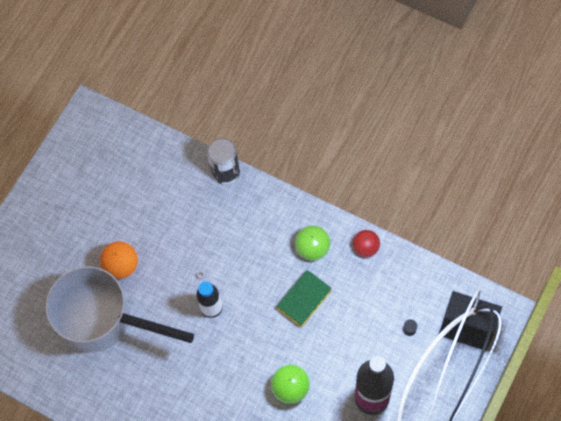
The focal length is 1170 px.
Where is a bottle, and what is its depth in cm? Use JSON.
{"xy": [209, 300], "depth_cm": 249.6}
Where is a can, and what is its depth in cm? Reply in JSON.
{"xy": [223, 160], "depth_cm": 260.3}
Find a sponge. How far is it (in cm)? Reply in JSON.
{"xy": [304, 298], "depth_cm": 258.0}
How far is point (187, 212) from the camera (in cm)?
269.2
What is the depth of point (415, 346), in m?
2.56
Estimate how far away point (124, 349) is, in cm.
258.0
